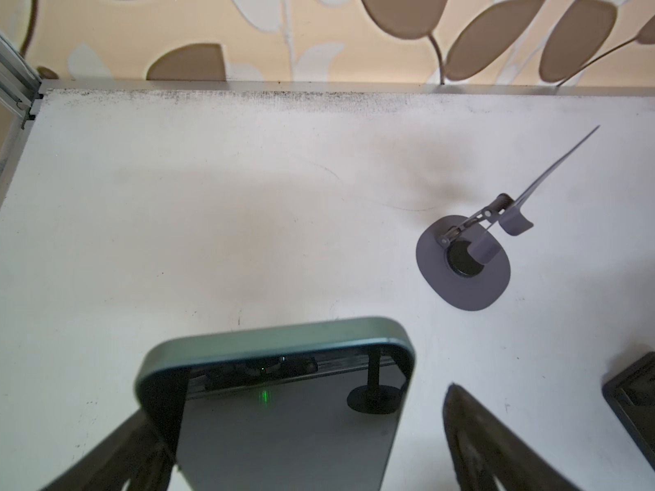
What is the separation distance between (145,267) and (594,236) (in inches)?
16.95

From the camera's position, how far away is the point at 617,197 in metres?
0.306

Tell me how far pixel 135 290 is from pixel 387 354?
0.239 meters

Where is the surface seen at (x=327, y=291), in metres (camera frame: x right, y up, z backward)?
(0.000, -0.038, -0.242)

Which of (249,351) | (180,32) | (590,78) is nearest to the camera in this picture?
(249,351)

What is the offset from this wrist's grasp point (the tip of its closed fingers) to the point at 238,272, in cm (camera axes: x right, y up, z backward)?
(-7.4, 2.8, -14.6)

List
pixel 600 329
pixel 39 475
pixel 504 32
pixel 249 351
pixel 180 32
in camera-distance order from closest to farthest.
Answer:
pixel 249 351
pixel 39 475
pixel 600 329
pixel 180 32
pixel 504 32

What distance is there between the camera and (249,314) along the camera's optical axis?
0.230m

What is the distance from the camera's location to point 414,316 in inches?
9.54

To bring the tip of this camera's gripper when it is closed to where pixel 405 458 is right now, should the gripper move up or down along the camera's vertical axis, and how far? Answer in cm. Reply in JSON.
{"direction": "down", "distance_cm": 9.7}

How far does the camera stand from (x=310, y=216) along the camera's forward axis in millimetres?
266

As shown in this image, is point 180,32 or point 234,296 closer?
point 234,296

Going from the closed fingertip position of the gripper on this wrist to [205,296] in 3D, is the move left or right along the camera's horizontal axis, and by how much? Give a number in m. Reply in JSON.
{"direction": "left", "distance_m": 0.100}

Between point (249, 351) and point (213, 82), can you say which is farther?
point (213, 82)

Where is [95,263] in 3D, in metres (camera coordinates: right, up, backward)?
(-0.204, -0.015, -0.231)

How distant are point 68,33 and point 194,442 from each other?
0.405 metres

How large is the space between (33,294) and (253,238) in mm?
186

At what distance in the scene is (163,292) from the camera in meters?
0.228

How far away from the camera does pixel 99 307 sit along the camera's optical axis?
21.9 cm

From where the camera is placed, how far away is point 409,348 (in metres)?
0.070

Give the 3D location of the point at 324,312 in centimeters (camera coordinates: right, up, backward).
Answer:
(-0.3, -5.4, -23.6)

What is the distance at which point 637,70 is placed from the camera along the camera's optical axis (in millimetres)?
371

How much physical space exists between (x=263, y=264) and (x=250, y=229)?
3.5 cm

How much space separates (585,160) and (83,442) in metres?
0.530

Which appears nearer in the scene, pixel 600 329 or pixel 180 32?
pixel 600 329

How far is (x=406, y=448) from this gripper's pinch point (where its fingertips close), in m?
0.159

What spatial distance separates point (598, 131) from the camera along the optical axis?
337 mm
